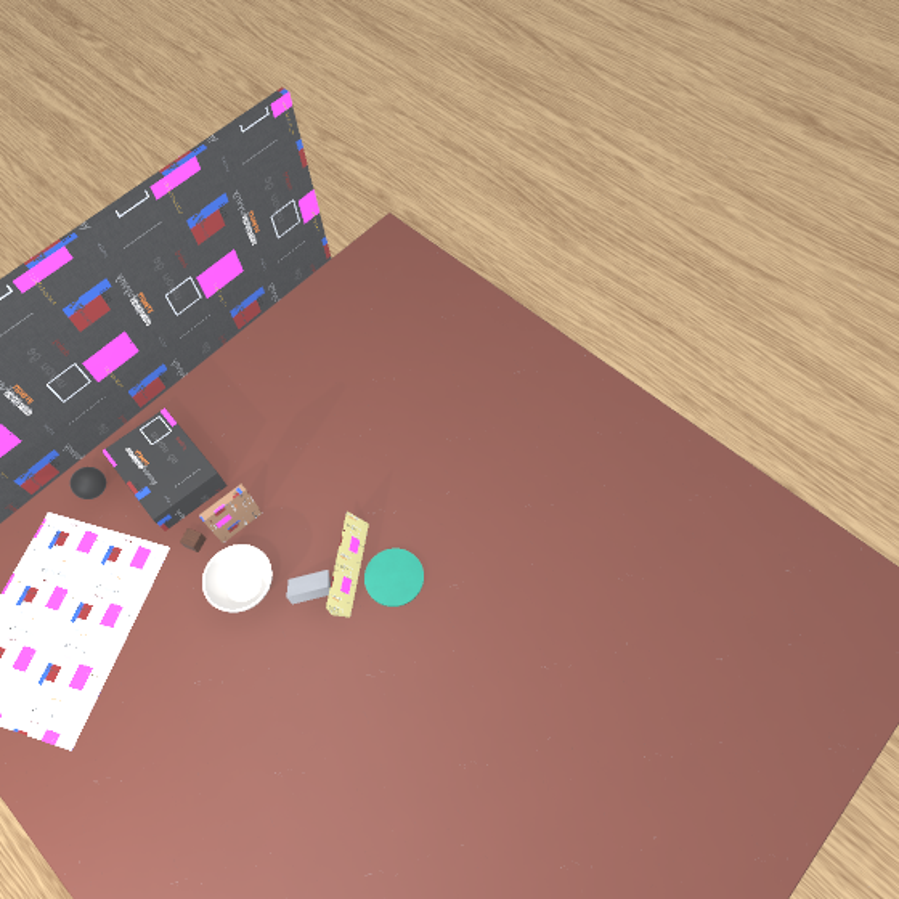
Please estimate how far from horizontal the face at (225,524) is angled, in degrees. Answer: 90
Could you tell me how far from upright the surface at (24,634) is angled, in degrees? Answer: 90
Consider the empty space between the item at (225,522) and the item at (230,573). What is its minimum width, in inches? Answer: 1.0
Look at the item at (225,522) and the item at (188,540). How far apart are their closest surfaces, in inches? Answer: 0.7
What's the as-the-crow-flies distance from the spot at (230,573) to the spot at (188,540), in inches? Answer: 3.2
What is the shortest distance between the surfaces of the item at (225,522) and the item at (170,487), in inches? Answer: 2.5
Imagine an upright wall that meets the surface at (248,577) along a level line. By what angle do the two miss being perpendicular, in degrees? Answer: 1
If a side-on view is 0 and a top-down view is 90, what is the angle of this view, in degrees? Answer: 63
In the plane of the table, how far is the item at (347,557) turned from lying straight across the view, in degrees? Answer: 82
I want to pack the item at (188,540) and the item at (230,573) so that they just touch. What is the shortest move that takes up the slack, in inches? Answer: 1.7
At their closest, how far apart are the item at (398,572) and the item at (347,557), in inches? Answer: 0.4
